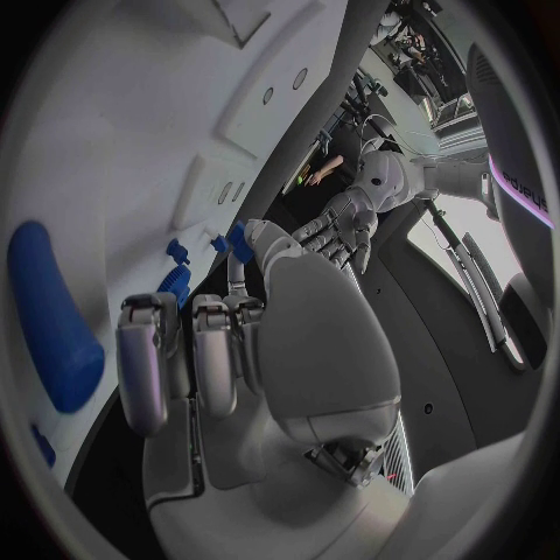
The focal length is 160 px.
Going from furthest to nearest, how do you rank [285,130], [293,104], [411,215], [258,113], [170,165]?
[411,215] > [285,130] > [293,104] > [258,113] > [170,165]

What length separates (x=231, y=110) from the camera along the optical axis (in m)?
0.078

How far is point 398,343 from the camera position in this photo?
56.76 inches

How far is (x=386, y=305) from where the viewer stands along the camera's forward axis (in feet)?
6.048

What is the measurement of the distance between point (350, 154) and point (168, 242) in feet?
5.554

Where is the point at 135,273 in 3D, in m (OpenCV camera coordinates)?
(-0.103, -0.004, 0.088)

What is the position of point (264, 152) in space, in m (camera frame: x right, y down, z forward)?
(-0.015, -0.131, 0.176)

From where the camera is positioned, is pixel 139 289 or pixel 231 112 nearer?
pixel 231 112

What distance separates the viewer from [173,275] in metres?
0.148

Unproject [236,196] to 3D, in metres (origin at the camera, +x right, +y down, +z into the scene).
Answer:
(-0.051, -0.085, 0.187)

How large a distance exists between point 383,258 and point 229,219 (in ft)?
8.976

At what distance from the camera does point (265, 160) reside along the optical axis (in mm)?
216

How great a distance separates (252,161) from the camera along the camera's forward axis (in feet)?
0.577

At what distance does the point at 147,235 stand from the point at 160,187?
29 millimetres

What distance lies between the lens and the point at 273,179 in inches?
15.74

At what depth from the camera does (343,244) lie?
0.272 meters

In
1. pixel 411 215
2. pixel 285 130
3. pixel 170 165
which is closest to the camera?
pixel 170 165

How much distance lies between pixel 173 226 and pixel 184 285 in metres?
0.076

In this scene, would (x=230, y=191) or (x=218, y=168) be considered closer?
(x=218, y=168)

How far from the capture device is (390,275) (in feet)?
6.491

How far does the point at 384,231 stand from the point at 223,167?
3192 mm

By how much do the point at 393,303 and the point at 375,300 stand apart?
34.3 cm

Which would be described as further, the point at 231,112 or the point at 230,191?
the point at 230,191
